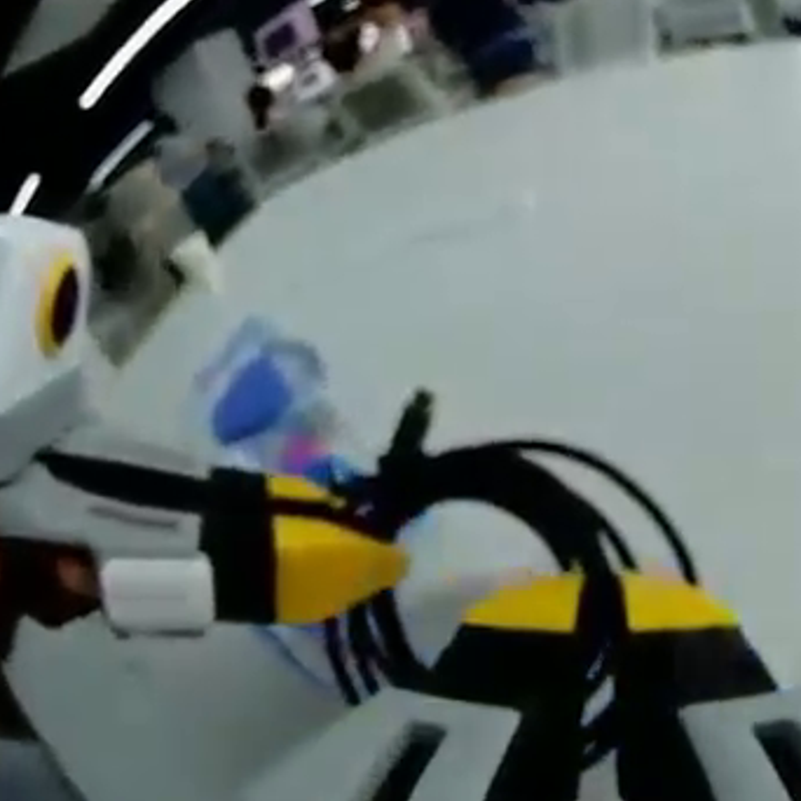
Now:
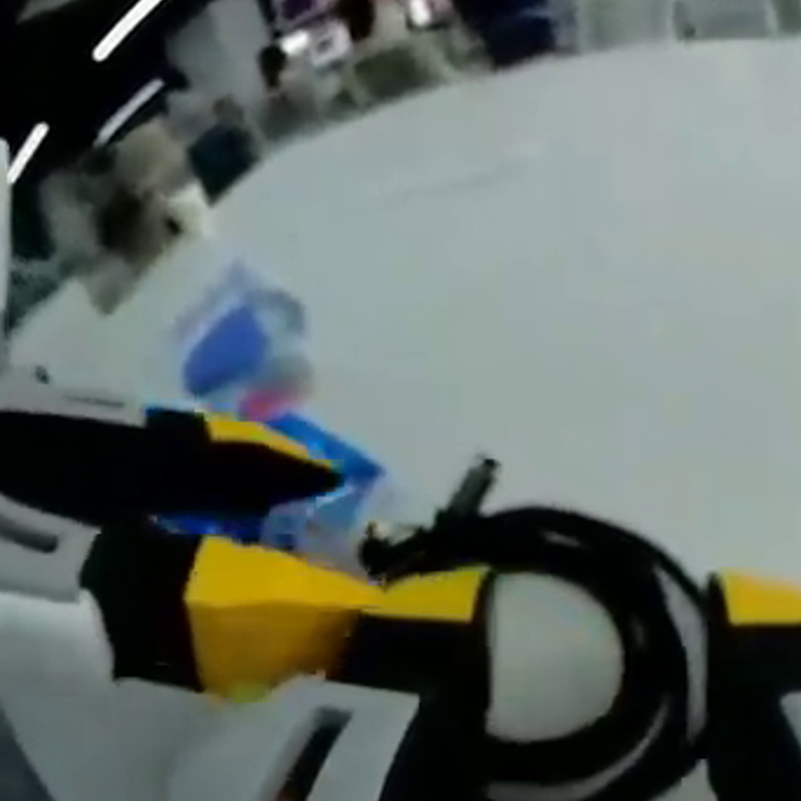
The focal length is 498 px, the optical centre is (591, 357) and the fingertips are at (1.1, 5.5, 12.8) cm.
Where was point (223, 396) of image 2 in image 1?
[262, 449]
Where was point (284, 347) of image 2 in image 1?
[306, 396]
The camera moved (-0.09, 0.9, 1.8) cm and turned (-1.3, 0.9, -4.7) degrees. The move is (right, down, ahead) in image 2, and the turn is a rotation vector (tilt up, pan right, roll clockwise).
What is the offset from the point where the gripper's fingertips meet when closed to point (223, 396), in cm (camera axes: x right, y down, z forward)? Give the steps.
Same point in image 1: (262, 449)
Lens distortion: too large to triangulate
Depth ≈ 24.7 cm
Right of the camera ≈ -22.9 cm
Down from the camera ≈ 2.5 cm
From the fingertips = (right, down, depth) - fingertips = (-22.9, 2.5, 24.7) - (1.1, 5.5, 12.8) = (-24.0, -3.0, 11.9) cm
Would the fingertips close on that exact spot? no
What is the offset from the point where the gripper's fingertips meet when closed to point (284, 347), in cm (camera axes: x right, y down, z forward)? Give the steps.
Same point in image 1: (306, 396)
Lens distortion: too large to triangulate
Depth ≈ 27.2 cm
Right of the camera ≈ -19.4 cm
Down from the camera ≈ -0.6 cm
From the fingertips = (right, down, depth) - fingertips = (-19.4, -0.6, 27.2) - (1.1, 5.5, 12.8) = (-20.5, -6.1, 14.4) cm
Would the fingertips close on that exact spot? no
